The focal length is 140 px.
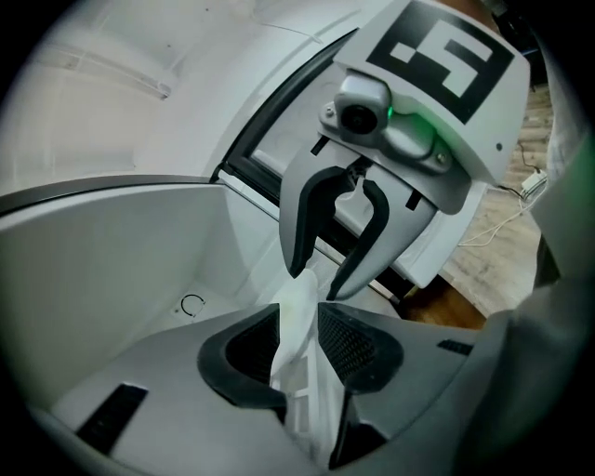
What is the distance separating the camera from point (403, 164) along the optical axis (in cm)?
7.7

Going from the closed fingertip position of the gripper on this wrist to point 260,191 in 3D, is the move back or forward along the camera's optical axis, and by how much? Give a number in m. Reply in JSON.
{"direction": "forward", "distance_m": 0.104}

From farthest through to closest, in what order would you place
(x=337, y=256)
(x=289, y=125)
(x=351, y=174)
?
(x=337, y=256) > (x=289, y=125) > (x=351, y=174)

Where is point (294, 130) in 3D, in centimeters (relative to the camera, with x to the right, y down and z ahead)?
(-0.7, -16.6, 18.8)

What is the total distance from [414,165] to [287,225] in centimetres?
10.6

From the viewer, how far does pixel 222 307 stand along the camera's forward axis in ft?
0.81

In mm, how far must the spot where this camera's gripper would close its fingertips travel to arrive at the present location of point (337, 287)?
27

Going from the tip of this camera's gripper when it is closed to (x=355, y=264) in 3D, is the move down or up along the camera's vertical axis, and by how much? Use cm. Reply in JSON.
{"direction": "up", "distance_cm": 3.2}

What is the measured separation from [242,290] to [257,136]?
11.04 inches

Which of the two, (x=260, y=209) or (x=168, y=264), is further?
(x=260, y=209)

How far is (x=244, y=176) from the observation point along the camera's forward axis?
205 mm

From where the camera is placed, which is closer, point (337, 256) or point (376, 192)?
point (376, 192)

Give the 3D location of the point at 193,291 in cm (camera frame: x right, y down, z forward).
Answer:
(-21.0, 10.9, 23.4)

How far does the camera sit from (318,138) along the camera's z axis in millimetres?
101

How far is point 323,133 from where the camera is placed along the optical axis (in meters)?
0.10

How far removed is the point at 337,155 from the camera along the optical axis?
9.8cm

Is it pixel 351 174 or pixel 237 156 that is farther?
pixel 237 156

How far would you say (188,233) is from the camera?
0.17 m

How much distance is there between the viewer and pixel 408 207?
0.09 metres

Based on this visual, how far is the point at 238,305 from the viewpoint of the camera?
27.3 cm

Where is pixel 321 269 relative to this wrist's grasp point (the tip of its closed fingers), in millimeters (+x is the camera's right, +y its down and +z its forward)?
(36, 8, 155)

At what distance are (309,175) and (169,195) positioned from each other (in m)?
0.14

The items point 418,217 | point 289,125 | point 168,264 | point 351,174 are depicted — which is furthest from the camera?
point 289,125

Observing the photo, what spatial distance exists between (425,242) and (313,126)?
1.031 ft

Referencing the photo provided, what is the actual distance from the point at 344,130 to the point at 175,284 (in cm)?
30.3

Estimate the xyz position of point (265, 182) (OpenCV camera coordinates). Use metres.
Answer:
(-0.052, -0.086, 0.209)

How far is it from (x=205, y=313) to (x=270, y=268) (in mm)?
153
